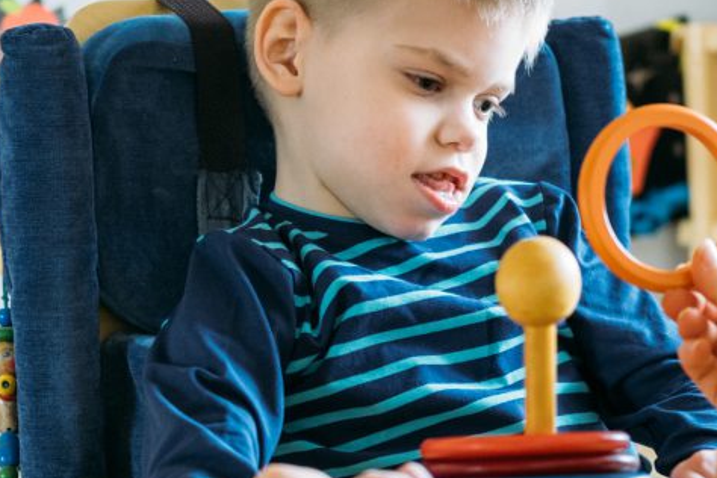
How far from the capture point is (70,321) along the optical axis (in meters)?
1.21

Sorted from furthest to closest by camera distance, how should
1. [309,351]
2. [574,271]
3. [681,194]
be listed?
[681,194]
[309,351]
[574,271]

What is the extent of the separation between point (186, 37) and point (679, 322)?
51cm

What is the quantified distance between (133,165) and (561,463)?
520 millimetres

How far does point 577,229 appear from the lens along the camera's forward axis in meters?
1.33

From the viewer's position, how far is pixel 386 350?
3.81 ft

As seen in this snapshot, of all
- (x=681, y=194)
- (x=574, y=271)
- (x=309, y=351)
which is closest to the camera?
(x=574, y=271)

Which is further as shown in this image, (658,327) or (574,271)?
(658,327)

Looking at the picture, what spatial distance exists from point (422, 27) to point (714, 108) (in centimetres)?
147

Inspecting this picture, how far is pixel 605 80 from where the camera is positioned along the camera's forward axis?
142 centimetres

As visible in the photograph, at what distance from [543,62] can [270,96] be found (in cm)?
26

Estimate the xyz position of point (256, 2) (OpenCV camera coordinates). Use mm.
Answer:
(-79, -185, 1312)

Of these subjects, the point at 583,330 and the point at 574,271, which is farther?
the point at 583,330

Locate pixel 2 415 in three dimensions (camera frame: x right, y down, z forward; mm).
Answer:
(-275, 137, 1298)

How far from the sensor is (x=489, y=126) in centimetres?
138

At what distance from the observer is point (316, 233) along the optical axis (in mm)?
1211

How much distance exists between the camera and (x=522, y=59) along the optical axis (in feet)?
4.48

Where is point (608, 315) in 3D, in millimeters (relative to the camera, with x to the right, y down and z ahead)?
(194, 59, 1277)

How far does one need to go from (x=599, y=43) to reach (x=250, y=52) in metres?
0.32

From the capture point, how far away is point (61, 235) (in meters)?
1.21

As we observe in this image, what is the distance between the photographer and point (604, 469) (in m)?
0.86

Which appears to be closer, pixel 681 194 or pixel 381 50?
pixel 381 50

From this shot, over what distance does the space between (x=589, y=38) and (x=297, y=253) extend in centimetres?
38
